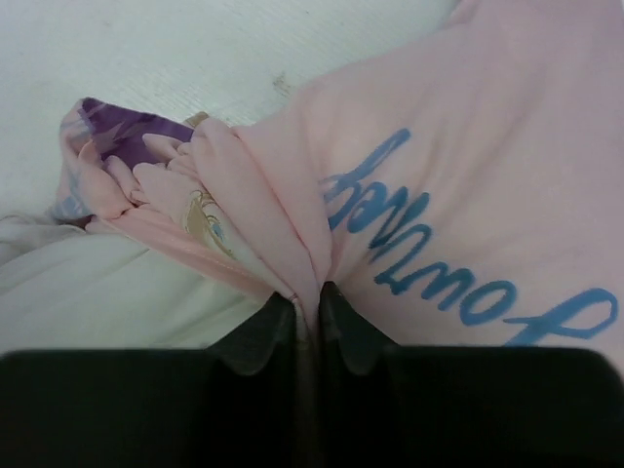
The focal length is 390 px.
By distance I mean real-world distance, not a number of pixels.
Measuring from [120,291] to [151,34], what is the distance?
0.652 ft

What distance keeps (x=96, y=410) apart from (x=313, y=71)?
11.24 inches

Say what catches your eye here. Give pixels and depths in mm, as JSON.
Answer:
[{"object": "pink pillowcase", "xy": [440, 175], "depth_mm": 211}]

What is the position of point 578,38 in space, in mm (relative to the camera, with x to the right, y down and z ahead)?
(181, -132, 243)

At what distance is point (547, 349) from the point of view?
0.103ft

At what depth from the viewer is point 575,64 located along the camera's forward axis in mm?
239

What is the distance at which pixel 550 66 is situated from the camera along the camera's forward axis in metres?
0.24

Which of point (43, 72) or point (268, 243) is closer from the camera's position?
point (268, 243)

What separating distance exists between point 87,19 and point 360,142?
8.55 inches

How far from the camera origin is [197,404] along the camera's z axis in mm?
34

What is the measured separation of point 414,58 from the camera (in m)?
0.23

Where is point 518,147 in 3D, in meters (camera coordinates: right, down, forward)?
(0.129, -0.054, 0.225)

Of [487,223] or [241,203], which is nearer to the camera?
[241,203]

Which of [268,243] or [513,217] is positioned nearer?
[268,243]

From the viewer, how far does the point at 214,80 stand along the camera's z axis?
273 millimetres

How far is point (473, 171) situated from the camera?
0.706 feet

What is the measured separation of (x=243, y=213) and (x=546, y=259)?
170mm

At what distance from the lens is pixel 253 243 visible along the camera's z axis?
0.14 metres
